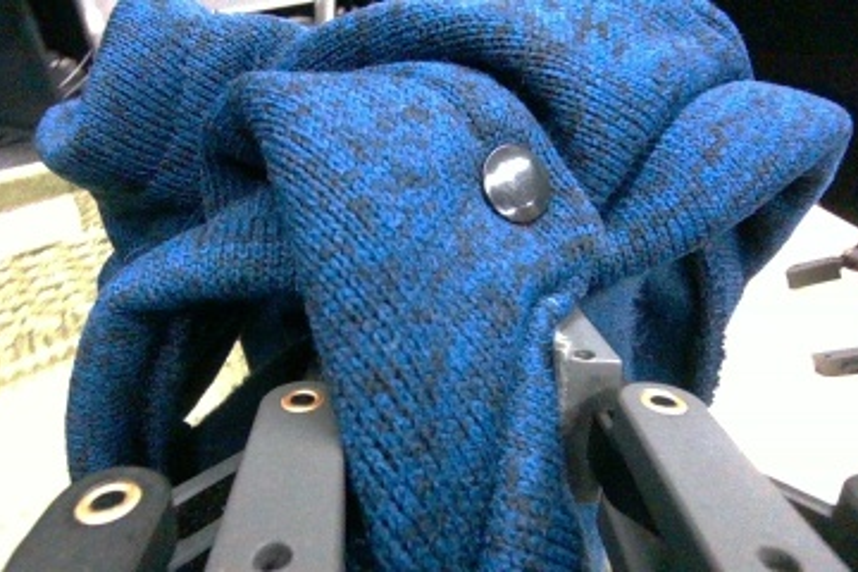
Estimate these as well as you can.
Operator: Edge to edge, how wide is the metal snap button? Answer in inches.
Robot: 0.5
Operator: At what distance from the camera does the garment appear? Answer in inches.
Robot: 2.7
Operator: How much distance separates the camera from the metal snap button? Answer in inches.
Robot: 3.1
